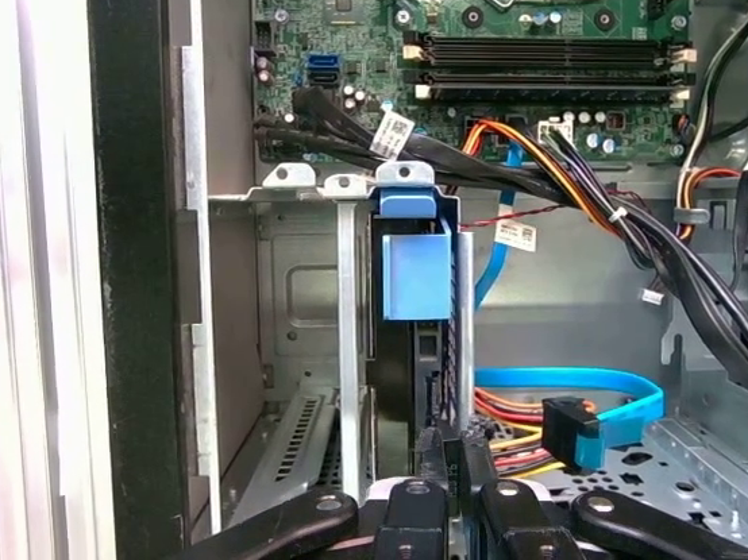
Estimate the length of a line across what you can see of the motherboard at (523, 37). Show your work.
Physical size ~ 24.3 cm
Edges: (253, 37), (687, 37)
Size in pixels = 687 - 253 = 434 px
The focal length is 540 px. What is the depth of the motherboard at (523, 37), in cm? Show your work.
Depth = focal length * physical size / size in pixels = 540 * 24.3 / 434 = 30.2 cm
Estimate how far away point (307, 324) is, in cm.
31.6
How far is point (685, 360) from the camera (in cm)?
27.4
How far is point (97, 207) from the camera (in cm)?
13.9
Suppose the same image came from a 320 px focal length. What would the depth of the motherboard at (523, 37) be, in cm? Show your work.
Depth = focal length * physical size / size in pixels = 320 * 24.3 / 434 = 17.9 cm
